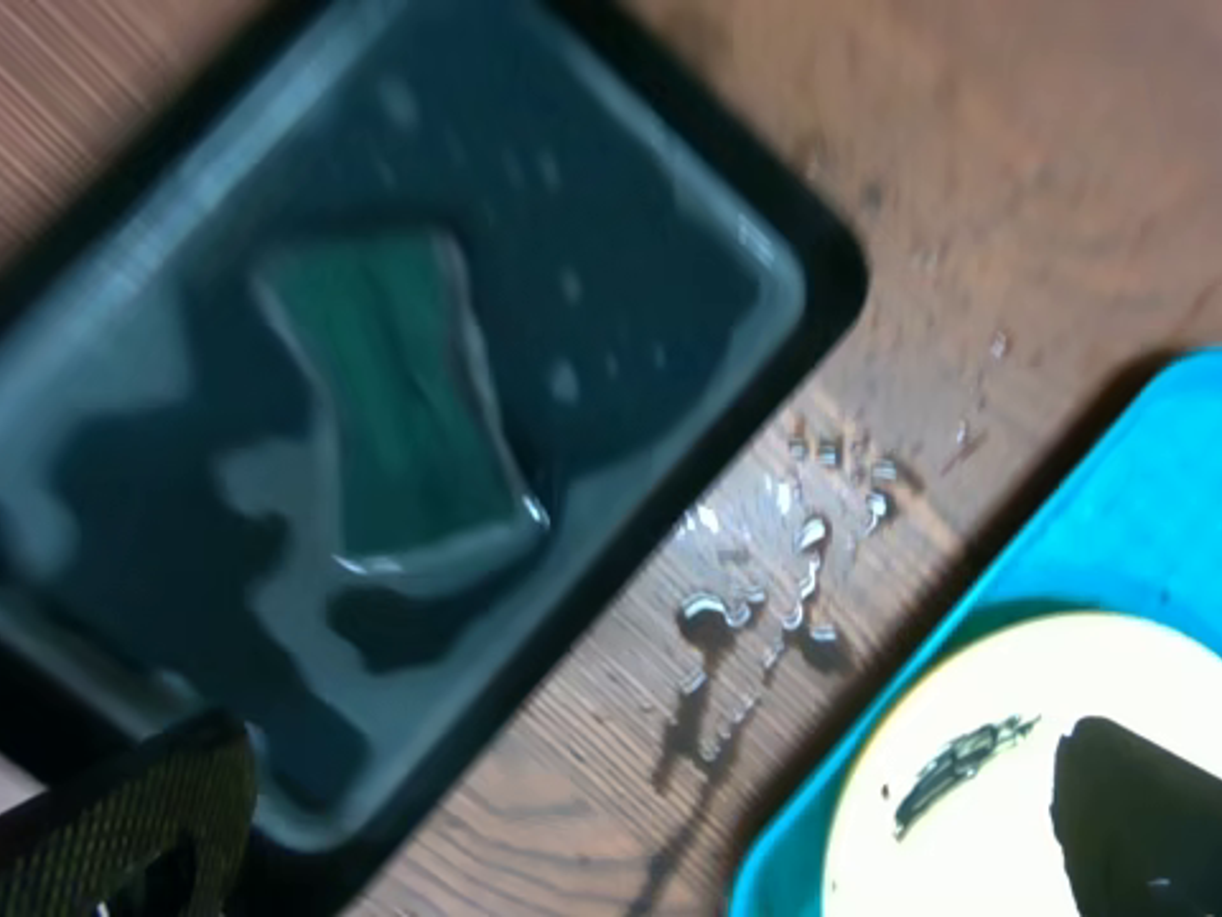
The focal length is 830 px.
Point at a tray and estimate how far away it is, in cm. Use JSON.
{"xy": [95, 584], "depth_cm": 24.6}
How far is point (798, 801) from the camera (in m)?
0.280
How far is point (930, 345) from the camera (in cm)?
29.6
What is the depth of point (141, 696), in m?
0.249
